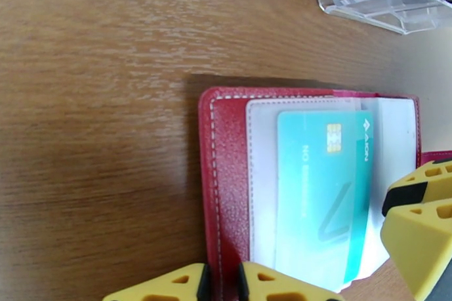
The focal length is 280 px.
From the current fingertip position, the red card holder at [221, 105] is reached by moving 0.2 inches to the left, 2.1 inches up and 0.8 inches forward.
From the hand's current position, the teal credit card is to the right.
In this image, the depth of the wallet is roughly 3.4 inches.
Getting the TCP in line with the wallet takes 0.0 inches to the right and 1.9 inches up.
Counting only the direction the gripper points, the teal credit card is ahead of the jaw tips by 1.2 inches.
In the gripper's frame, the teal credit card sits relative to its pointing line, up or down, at 1.3 inches up.
